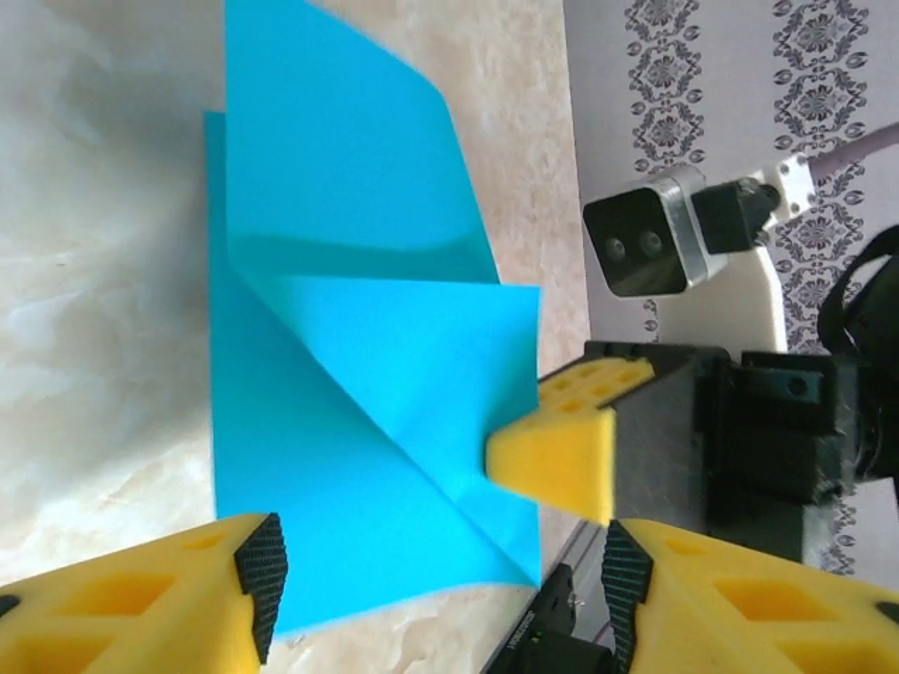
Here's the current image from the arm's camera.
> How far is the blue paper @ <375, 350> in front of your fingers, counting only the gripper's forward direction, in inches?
2.5 in.
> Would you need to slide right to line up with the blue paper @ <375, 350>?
No.
